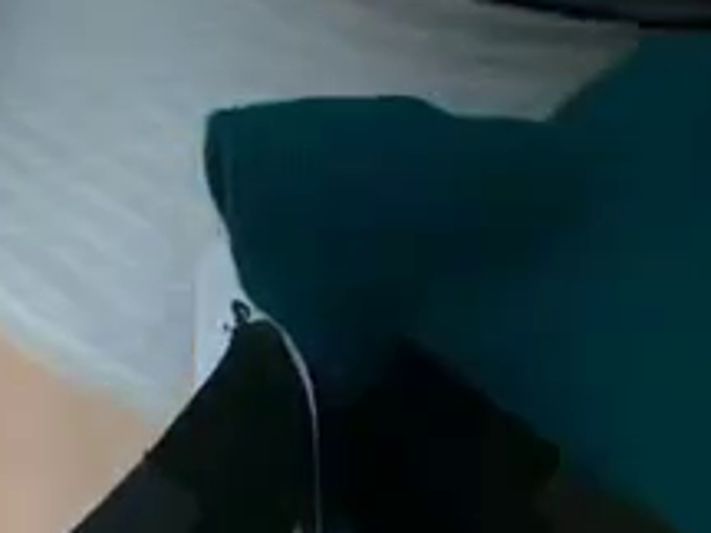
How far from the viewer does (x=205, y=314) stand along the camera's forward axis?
16.6 cm

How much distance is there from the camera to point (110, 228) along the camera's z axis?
6.45 inches

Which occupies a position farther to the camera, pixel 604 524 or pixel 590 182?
pixel 590 182

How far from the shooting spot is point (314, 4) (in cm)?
15.2

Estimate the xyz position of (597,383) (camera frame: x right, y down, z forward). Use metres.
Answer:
(0.031, 0.015, 0.147)

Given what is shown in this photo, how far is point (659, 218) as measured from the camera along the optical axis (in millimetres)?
145

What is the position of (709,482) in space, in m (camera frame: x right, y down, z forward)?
(0.047, 0.029, 0.153)

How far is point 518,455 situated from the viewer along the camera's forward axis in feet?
0.261

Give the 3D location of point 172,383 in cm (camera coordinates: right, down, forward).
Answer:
(-3.0, 1.9, 17.1)

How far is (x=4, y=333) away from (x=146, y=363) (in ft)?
0.079

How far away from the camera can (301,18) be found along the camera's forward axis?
0.501 ft

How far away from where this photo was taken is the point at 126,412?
17.5 centimetres

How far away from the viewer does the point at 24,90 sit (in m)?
0.158

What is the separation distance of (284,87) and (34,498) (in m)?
0.084

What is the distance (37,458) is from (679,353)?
0.103 metres

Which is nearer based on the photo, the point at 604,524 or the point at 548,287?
the point at 604,524

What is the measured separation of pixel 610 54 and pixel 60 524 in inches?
4.60

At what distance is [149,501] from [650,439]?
97mm

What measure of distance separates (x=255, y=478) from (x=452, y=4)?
0.306ft

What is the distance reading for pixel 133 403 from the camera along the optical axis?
174 millimetres
